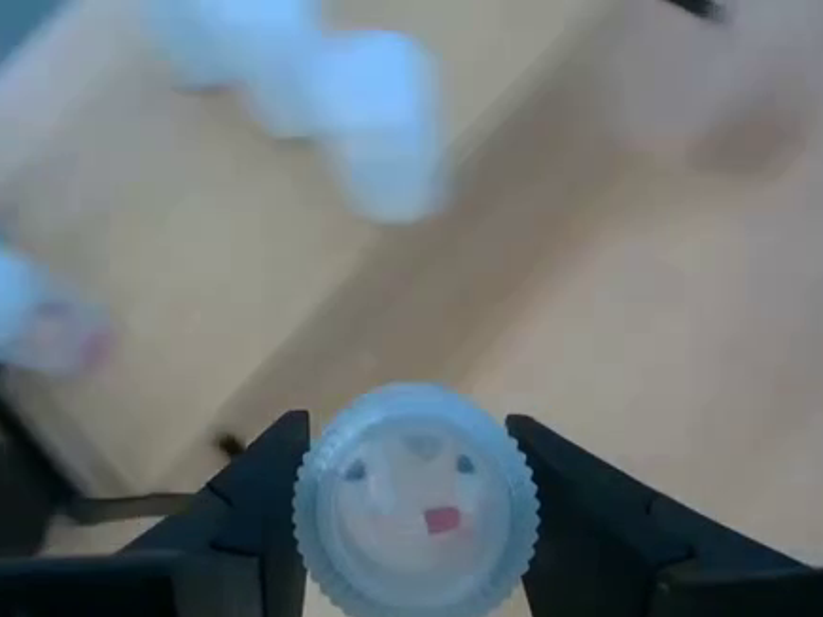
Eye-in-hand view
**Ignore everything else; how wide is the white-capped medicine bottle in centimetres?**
3.4 centimetres

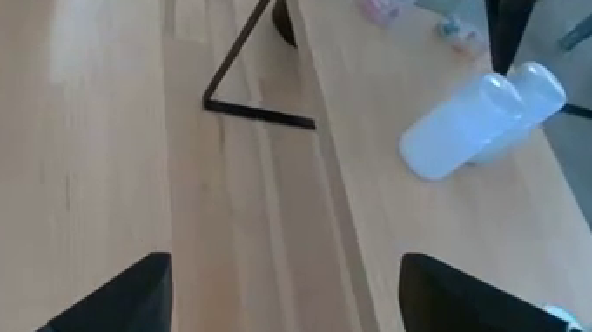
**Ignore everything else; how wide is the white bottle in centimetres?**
3.2 centimetres

